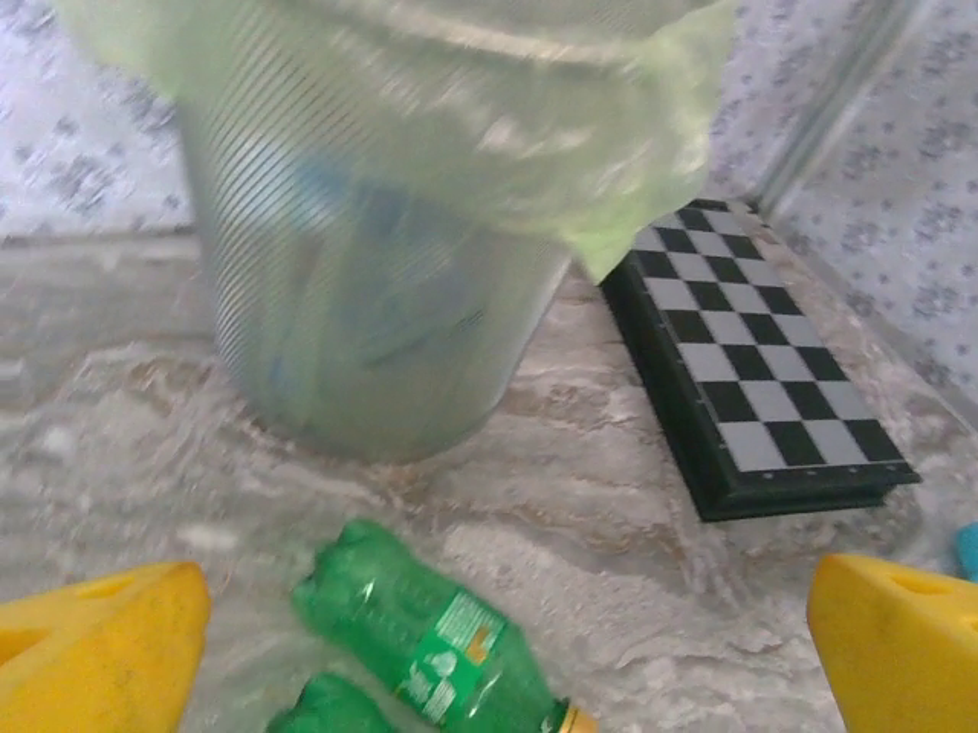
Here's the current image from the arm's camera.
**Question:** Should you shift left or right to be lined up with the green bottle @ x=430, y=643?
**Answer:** Left, no doubt.

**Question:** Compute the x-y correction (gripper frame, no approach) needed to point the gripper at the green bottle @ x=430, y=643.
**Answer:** It's 1.3 in left and 6.4 in down in the gripper's frame.

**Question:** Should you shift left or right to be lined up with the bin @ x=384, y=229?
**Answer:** Left, no doubt.

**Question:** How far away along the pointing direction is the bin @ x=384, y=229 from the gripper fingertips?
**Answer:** That'd be 6.6 in.

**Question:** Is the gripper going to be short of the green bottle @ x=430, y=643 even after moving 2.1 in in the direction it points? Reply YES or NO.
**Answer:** YES

